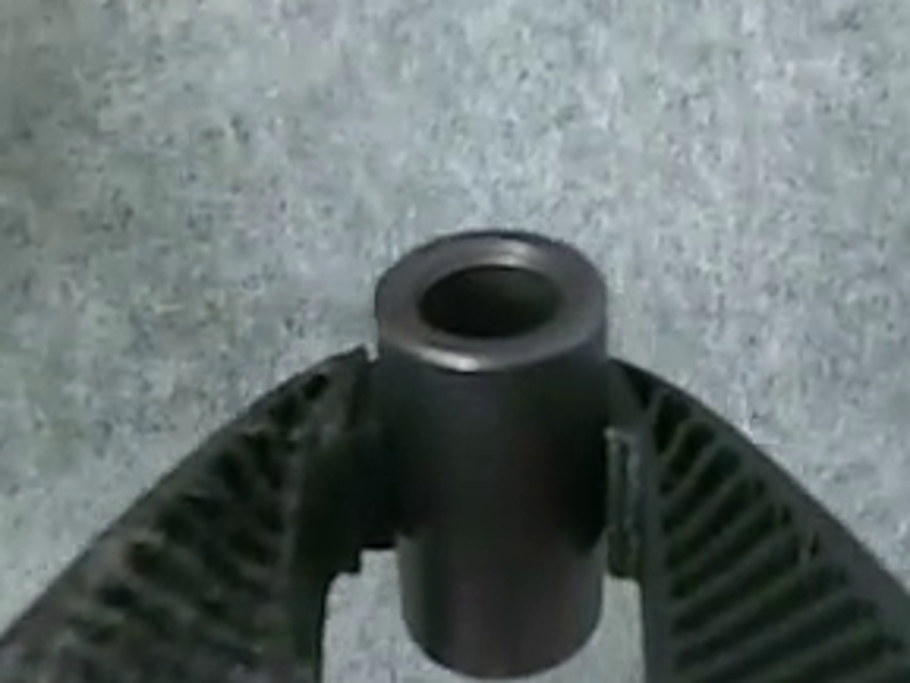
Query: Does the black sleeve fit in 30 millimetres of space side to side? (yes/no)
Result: Yes
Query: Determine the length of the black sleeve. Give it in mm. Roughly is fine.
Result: 42 millimetres
